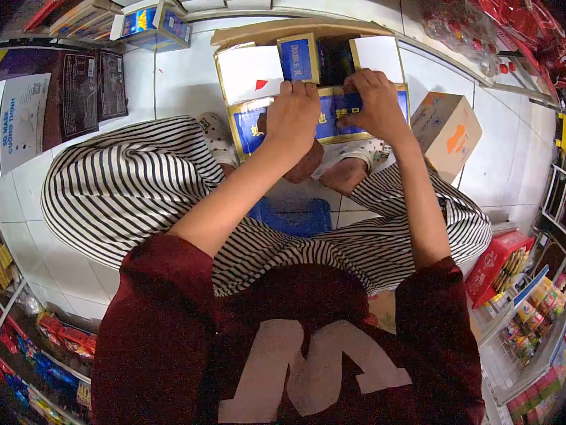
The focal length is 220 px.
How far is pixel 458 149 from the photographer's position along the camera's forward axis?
0.408 m

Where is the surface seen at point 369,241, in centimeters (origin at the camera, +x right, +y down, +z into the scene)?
(15.9, 5.3, 37.9)

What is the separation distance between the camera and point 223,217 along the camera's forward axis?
0.716 ft

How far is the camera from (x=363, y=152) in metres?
0.472

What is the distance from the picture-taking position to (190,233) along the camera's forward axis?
207 millimetres

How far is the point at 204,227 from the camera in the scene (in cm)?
21.1

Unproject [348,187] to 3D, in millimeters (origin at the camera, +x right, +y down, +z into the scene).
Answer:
(142, -55, 457)

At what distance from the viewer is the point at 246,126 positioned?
0.316m

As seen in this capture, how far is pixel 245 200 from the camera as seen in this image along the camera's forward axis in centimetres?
22.8

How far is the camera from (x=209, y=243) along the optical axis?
21.8cm

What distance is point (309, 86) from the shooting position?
0.265 m
